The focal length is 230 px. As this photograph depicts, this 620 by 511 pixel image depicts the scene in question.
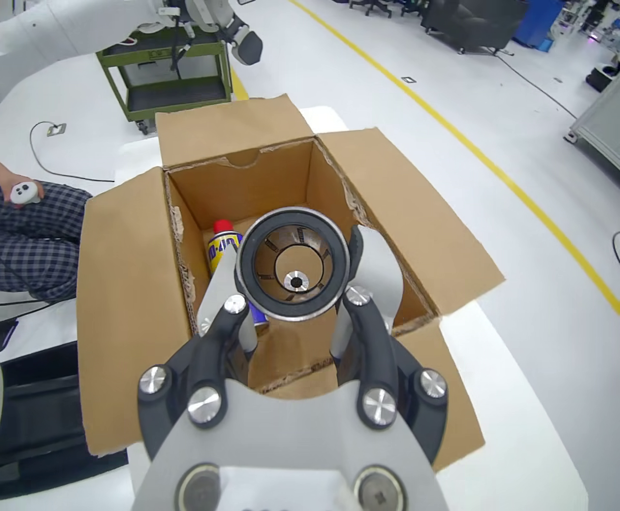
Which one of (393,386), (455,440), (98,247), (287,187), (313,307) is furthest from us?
(287,187)

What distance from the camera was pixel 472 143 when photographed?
1.696 meters

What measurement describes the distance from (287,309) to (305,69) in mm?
2495

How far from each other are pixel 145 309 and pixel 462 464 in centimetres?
45.3

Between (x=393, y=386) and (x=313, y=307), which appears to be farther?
(x=313, y=307)

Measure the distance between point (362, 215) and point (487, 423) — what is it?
1.194ft

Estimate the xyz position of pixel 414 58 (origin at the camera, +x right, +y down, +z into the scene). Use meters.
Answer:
(1.254, -2.068, 2.359)

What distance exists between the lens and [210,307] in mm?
92

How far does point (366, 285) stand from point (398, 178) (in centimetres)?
28.4

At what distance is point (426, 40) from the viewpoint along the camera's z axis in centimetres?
267.7

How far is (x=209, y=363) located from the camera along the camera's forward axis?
7.0 cm

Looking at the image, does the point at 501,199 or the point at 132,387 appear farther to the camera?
the point at 501,199

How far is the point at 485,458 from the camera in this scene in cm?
29.2

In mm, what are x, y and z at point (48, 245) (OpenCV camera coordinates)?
(-667, -8, 582)

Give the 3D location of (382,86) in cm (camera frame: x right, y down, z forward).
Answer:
(74.1, -143.9, 197.9)

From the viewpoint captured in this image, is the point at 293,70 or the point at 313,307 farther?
the point at 293,70

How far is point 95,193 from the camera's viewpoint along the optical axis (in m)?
1.119

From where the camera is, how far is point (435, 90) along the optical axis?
2.048 metres

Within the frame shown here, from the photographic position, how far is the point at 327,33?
2.501 m

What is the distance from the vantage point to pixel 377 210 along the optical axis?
28.8 centimetres

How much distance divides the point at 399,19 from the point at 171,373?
4729 millimetres

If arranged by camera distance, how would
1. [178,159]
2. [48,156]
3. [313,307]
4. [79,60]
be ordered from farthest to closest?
[79,60] → [48,156] → [178,159] → [313,307]

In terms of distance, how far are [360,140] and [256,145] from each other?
0.539ft
